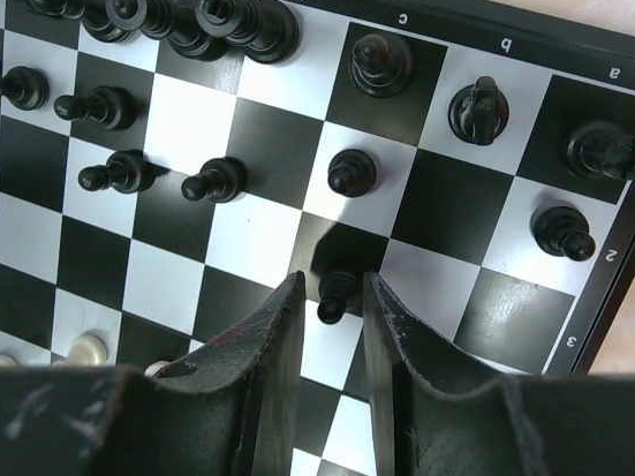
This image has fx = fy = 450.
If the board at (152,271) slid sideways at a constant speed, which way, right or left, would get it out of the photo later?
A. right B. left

A. right

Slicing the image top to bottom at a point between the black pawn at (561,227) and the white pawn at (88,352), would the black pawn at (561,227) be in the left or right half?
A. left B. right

B. right

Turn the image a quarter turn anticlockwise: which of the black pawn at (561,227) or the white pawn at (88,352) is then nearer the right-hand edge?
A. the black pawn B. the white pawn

B. the white pawn

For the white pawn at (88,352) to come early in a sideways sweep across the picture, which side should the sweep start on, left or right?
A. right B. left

B. left

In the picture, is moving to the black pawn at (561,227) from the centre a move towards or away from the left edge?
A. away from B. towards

A. away from

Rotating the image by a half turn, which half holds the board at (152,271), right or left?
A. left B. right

B. right

